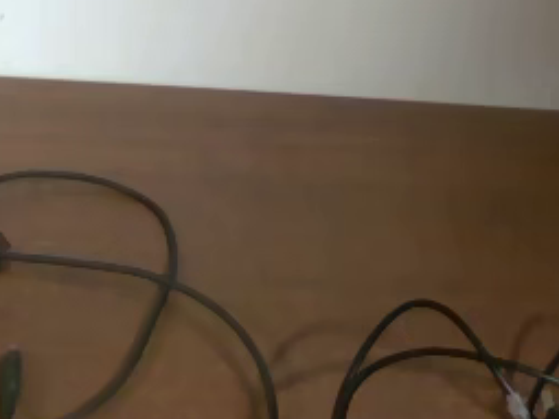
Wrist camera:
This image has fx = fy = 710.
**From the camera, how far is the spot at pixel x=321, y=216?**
47.7 cm.

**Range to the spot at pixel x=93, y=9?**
Maybe 57.2 cm.

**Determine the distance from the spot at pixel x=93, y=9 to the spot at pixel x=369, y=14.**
23.6 cm

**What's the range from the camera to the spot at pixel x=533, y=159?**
The camera is 60.4 cm from the spot at pixel x=533, y=159.

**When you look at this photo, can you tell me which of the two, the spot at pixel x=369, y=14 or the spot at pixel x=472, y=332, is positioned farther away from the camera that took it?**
The more distant is the spot at pixel x=369, y=14.

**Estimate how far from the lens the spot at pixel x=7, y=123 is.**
Looks like 51.8 cm.

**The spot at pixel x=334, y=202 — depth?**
Close to 49.4 cm.

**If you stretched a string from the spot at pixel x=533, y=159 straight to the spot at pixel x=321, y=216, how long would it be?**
Just about 22.4 cm.

